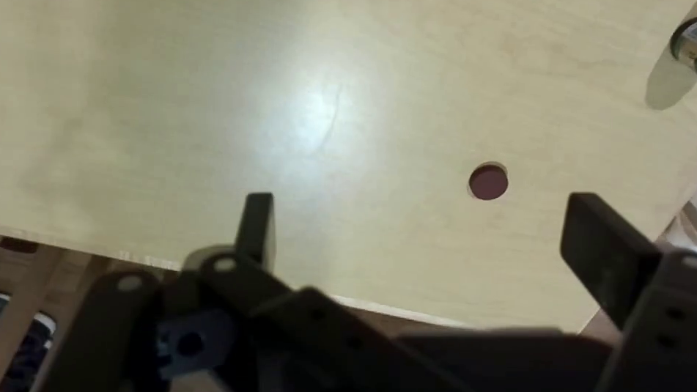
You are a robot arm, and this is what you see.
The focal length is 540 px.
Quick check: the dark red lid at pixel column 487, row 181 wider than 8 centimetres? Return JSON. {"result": false}
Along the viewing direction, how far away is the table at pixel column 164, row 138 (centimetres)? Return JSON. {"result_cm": 56.5}
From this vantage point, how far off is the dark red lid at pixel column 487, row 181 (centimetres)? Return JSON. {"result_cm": 58.5}
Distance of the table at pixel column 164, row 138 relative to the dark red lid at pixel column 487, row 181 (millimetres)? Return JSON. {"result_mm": 349}
